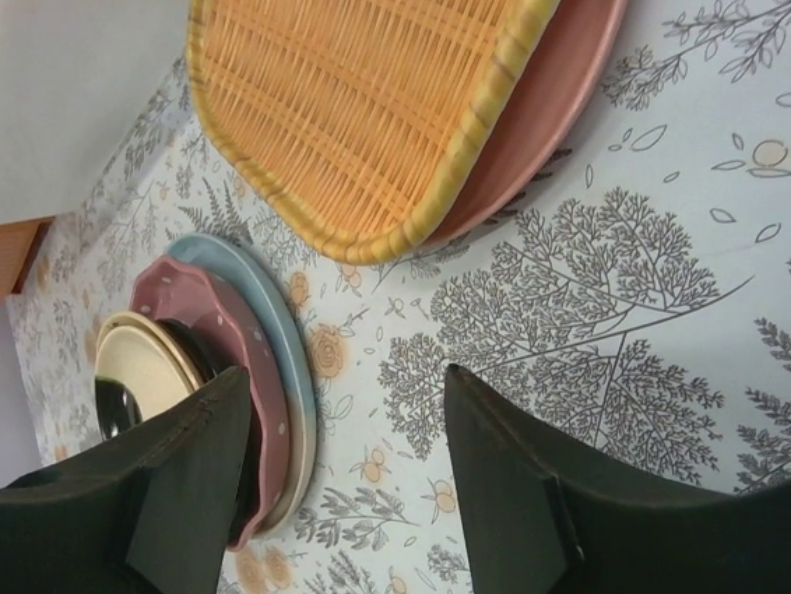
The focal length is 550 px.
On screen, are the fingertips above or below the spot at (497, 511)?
above
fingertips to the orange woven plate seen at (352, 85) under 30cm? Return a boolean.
true
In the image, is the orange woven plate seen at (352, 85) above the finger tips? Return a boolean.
true
